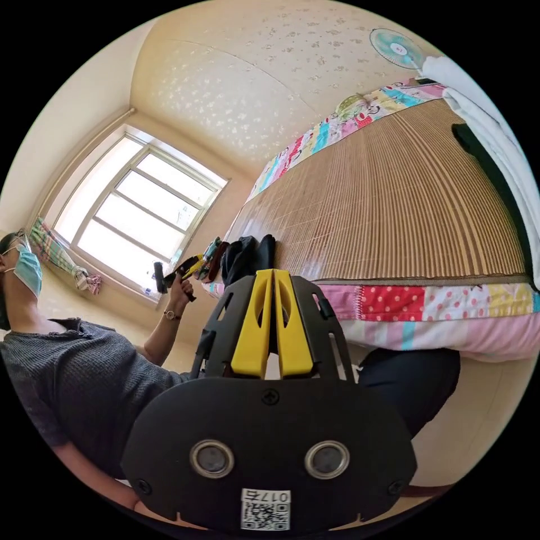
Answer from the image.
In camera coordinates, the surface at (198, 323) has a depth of 73.7 inches.
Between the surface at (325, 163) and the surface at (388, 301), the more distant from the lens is the surface at (325, 163).
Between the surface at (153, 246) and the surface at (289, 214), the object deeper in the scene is the surface at (153, 246).
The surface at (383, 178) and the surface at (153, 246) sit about 87.5 inches from each other.
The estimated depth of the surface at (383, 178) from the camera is 12.4 inches.
